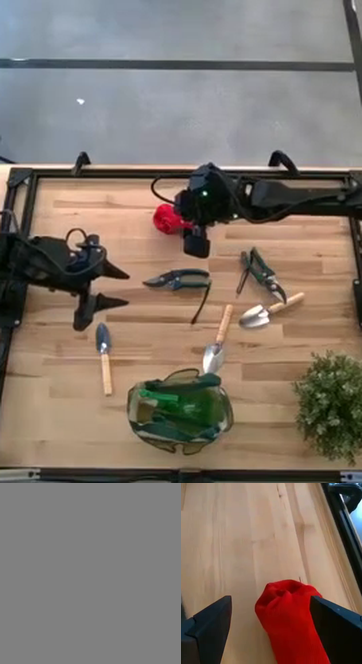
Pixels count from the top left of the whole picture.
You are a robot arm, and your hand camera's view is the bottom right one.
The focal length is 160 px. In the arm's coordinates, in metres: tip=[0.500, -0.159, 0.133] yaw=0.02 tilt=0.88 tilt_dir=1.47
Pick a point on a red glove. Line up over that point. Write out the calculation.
Red glove: at (291, 618)
Where the gripper would land: (252, 632)
Error right in the picture ≈ 0.034 m
Error up in the picture ≈ 0.004 m
Picture right, in the arm's axes = (cos(yaw), sin(yaw)) = (cos(0.02), sin(0.02)) = (1.000, 0.020)
Picture up, in the arm's axes = (-sin(yaw), cos(yaw)) = (-0.020, 1.000)
Move = error right · picture right + error up · picture up = 0.034 · (1.000, 0.020) + 0.004 · (-0.020, 1.000) = (0.034, 0.005) m
Target = tip + move = (0.500, -0.159) + (0.034, 0.005) = (0.534, -0.154) m
Length of the move = √(0.034² + 0.005²) = 0.034 m
Lined up before moving (within 0.02 m)? 0.034 ≥ 0.02, so no
